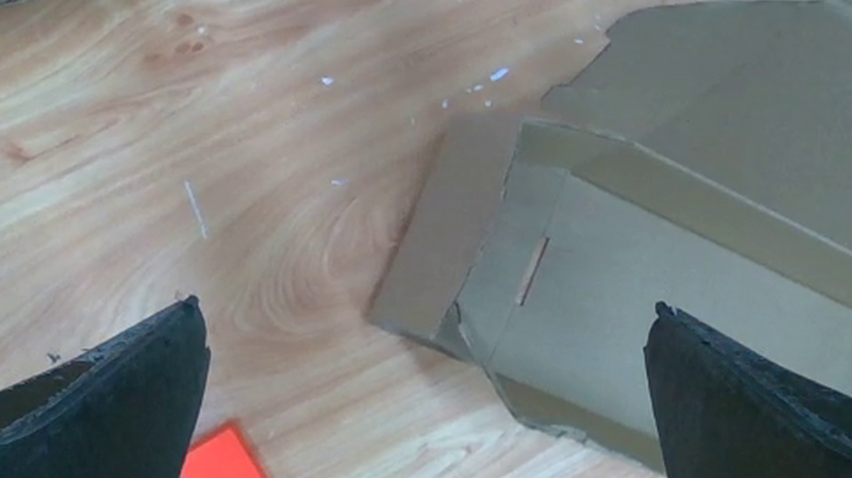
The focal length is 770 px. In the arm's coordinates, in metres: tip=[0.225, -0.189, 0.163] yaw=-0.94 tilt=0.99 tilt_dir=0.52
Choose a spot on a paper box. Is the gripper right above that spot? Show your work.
Paper box: at (782, 181)
Spot straight below the gripper: (355, 308)
Offset right in the picture ≈ 0.126 m
Offset up in the picture ≈ 0.043 m
Picture right, in the arm's axes = (cos(yaw), sin(yaw)) = (cos(-0.94), sin(-0.94)) = (0.590, -0.808)
Picture up, in the arm's axes = (-sin(yaw), cos(yaw)) = (0.808, 0.590)
Move = offset right * picture right + offset up * picture up = 0.126 * (0.590, -0.808) + 0.043 * (0.808, 0.590) = (0.109, -0.076) m
Target = tip + move = (0.225, -0.189) + (0.109, -0.076) = (0.334, -0.265) m
Distance to move = sqrt(0.109^2 + (-0.076)^2) = 0.133 m
Lined up (within 0.02 m)? 0.133 >= 0.02, so no
